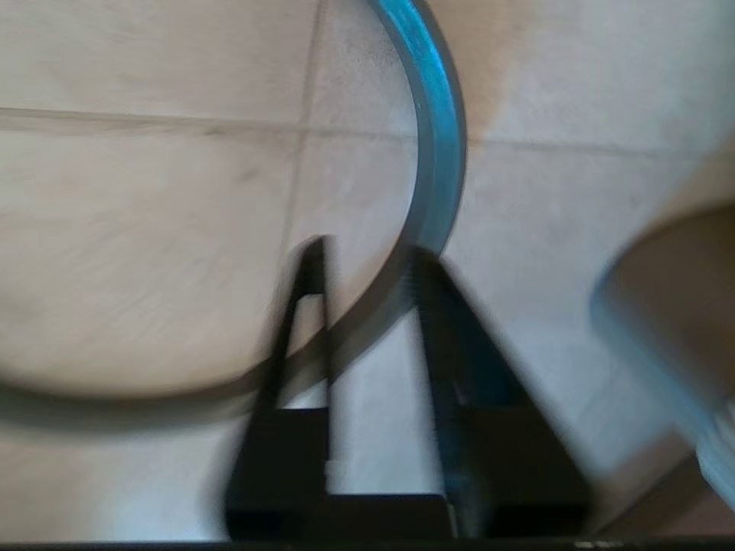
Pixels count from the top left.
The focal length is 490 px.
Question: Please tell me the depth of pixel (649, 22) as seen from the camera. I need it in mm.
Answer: 205 millimeters

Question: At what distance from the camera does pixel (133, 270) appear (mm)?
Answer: 198 millimeters

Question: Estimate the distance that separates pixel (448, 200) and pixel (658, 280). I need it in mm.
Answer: 145 millimeters

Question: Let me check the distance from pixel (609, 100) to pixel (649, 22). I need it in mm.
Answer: 32 millimeters

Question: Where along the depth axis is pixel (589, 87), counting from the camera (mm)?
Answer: 216 millimeters

